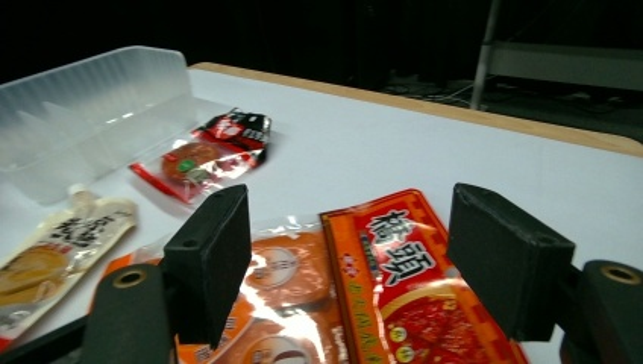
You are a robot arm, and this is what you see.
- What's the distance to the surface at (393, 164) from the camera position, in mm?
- Roughly 346 millimeters from the viewpoint.
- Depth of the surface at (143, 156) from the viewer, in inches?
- 16.0 inches, roughly.
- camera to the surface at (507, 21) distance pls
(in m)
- The surface at (507, 21) sits about 1.577 meters away.
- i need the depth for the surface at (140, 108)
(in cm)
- Around 51.4 centimeters.
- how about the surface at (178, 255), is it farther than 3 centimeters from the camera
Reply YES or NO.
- YES
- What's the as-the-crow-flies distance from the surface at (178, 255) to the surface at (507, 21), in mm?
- I get 1939 millimeters.
